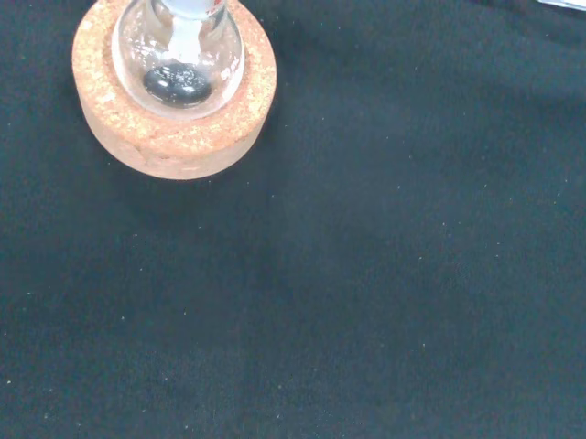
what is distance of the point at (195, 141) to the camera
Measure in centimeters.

21.6 cm from the camera.

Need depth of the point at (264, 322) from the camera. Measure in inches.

Somewhere near 9.0 in.

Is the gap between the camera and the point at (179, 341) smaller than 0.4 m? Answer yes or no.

Yes.

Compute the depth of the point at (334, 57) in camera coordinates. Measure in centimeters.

Depth: 27.3 cm.

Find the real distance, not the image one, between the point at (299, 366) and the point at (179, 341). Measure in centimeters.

Close to 4.9 cm.

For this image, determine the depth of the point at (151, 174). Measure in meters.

Estimated at 0.233 m.

